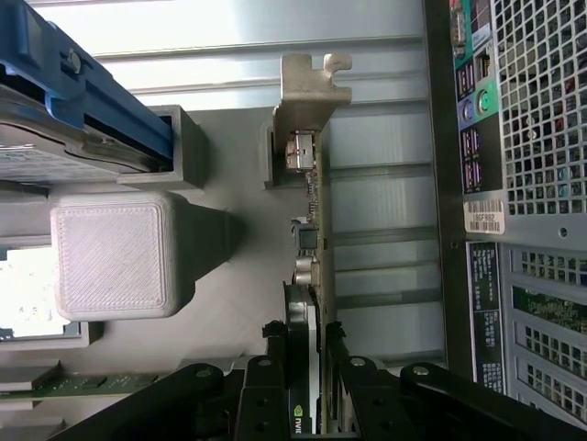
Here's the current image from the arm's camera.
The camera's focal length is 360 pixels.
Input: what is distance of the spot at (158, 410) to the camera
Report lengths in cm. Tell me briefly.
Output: The spot at (158, 410) sits 8.3 cm from the camera.
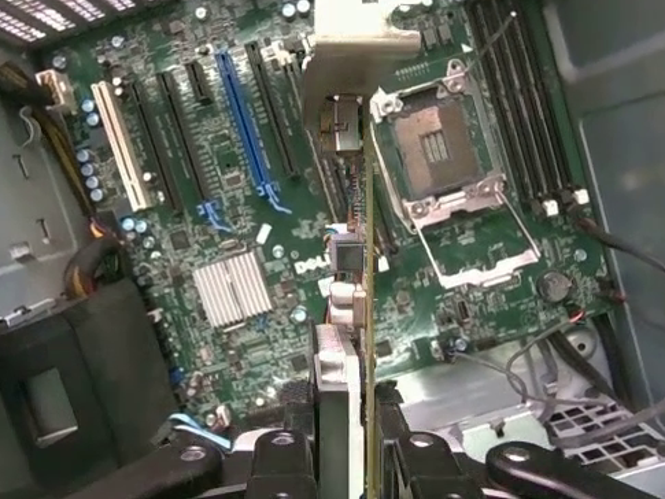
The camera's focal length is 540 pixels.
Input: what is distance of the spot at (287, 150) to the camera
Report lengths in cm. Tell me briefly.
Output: The spot at (287, 150) sits 35.5 cm from the camera.
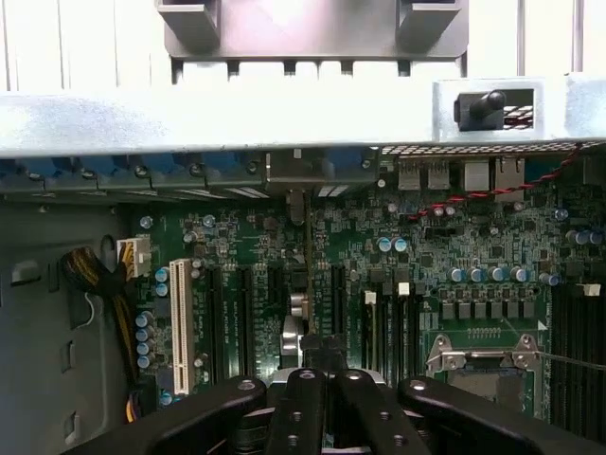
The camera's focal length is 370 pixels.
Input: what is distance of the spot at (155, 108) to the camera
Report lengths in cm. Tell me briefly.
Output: The spot at (155, 108) sits 9.3 cm from the camera.
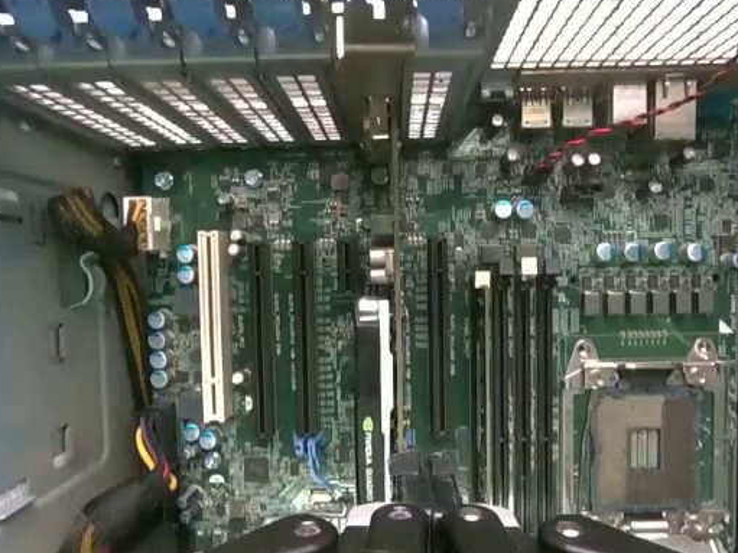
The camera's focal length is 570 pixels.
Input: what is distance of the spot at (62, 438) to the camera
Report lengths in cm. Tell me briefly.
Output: The spot at (62, 438) sits 21.3 cm from the camera.
